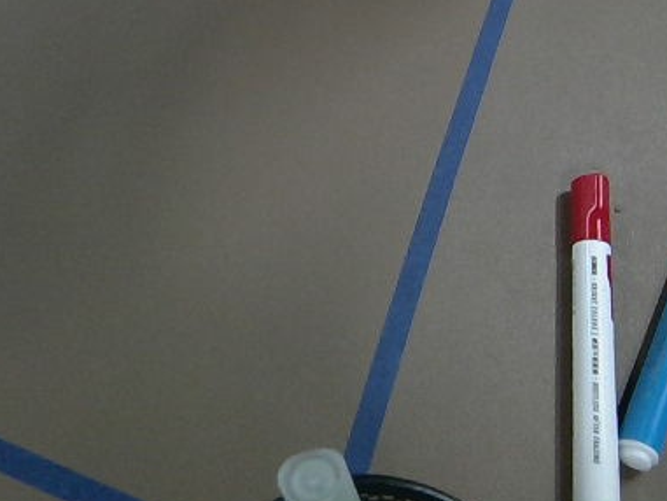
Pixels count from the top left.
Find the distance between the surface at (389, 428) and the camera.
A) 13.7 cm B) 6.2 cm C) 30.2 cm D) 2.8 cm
C

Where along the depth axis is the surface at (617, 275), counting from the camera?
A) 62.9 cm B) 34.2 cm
B

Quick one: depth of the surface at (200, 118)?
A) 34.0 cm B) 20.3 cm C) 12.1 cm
A

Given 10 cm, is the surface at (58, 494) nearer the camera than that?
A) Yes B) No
B

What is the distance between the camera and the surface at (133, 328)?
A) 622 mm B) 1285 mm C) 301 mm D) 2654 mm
C

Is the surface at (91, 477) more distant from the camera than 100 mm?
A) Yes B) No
A

